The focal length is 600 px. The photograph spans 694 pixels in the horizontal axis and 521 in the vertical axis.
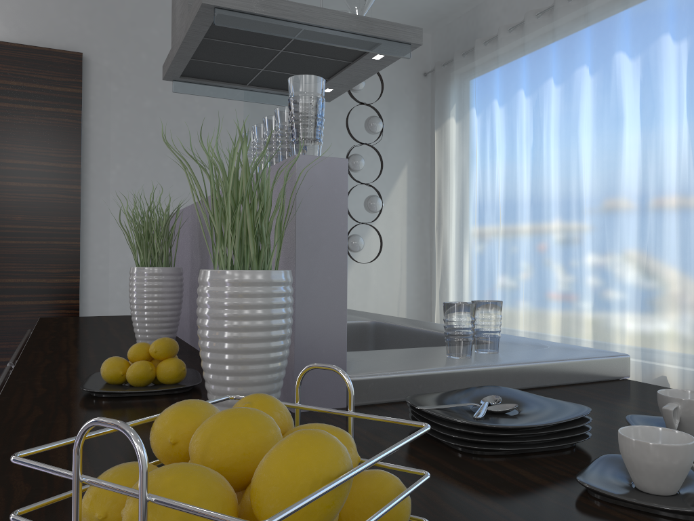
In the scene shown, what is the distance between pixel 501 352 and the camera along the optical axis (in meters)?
1.39

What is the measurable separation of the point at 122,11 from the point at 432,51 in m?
3.20

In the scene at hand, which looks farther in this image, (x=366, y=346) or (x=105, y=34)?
(x=105, y=34)

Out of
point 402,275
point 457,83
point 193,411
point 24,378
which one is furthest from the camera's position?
point 402,275

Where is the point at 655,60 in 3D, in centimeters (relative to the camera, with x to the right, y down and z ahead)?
(193, -125, 376)

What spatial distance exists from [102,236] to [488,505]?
389 centimetres

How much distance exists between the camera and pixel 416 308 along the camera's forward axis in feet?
20.0

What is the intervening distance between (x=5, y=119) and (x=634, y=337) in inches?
165

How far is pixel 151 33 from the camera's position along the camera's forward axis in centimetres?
420

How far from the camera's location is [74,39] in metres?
3.99

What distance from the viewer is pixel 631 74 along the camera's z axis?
3859 millimetres

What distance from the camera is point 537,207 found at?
466 cm

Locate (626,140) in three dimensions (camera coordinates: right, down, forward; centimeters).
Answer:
(185, -79, 397)

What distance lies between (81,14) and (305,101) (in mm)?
3628

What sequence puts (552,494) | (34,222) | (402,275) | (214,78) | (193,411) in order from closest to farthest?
1. (193,411)
2. (552,494)
3. (214,78)
4. (34,222)
5. (402,275)

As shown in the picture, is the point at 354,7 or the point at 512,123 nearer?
the point at 354,7

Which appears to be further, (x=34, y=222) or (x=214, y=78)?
(x=34, y=222)

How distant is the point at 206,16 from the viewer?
224cm

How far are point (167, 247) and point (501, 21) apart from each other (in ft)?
14.5

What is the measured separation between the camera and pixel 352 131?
581cm

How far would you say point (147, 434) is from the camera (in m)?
0.90

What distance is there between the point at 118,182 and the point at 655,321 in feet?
11.9

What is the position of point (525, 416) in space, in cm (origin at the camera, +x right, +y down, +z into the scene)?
(25, 22, 85)
